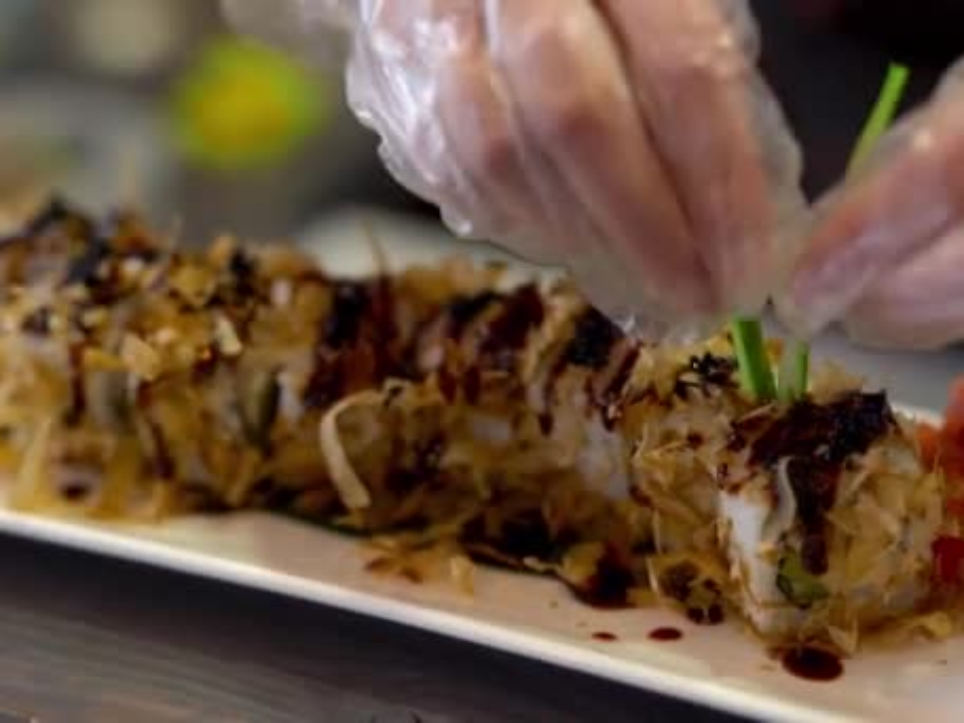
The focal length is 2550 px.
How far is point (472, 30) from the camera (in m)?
0.492
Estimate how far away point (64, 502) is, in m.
0.575
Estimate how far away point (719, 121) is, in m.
0.478
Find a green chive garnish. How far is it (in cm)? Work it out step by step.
Pixel: (798, 347)
Opposite edges: (755, 398), (899, 64)
Size in pixels = √((899 - 755)² + (398 - 64)²) = 364 px
Physical size ≈ 7.5 cm
Depth = focal length · physical size / size in pixels = 2550 · 7.5 / 364 = 52.5 cm
